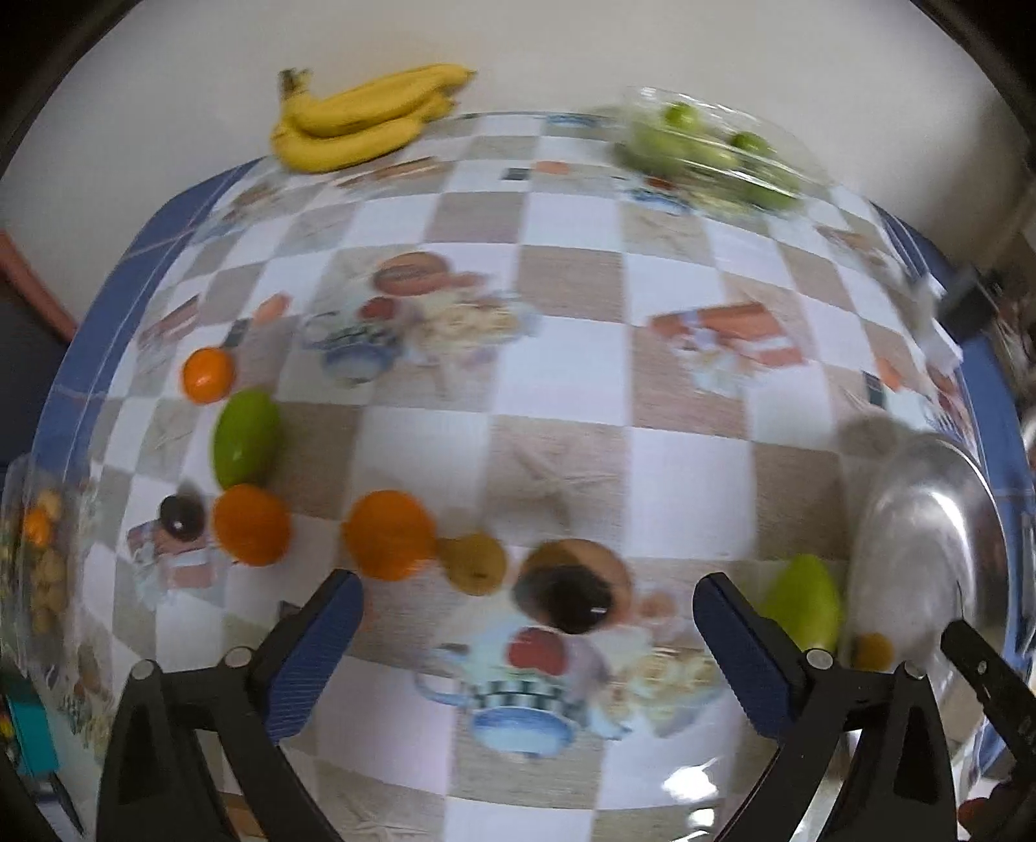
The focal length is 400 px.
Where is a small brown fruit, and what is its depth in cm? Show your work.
Location: (473, 561)
Endpoints: (444, 571), (508, 556)
Apparent size = √((508 - 444)² + (571 - 556)²) = 66 px
Actual size ≈ 2.6 cm
Depth = focal length · actual size / apparent size = 400 · 2.6 / 66 = 15.8 cm
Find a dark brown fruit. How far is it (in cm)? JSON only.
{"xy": [570, 590], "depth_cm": 14.5}
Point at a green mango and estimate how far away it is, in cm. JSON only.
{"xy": [247, 438], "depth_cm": 16.1}
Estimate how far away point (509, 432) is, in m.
0.188
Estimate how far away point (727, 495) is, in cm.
17.5
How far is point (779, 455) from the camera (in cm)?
18.1
